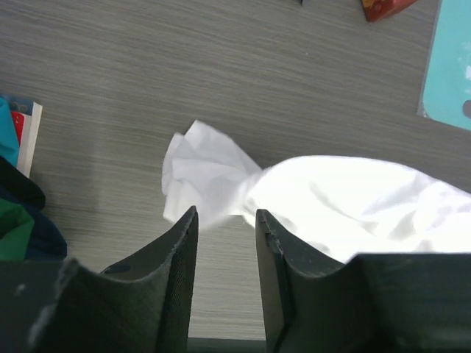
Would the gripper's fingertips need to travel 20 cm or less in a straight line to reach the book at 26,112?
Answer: no
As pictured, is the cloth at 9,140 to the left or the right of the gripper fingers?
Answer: left
